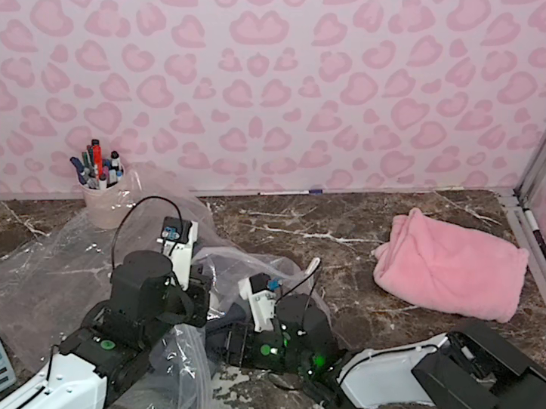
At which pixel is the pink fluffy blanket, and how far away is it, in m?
(437, 265), 1.062 m
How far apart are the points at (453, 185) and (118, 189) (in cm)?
74.3
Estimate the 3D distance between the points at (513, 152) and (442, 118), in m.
0.197
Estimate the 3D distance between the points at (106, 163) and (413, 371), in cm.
74.3
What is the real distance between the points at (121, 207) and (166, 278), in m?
0.498
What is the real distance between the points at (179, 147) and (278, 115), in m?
0.218
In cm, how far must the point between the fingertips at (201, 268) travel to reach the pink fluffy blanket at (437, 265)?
48.8
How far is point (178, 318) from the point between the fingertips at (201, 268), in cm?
16.7
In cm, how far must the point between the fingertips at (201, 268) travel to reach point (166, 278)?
20.4
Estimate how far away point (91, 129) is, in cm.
114.9
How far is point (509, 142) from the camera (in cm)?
118.1
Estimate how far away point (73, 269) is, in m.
1.108
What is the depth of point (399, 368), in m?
0.612
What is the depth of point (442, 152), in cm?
120.0
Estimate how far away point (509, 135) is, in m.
1.167
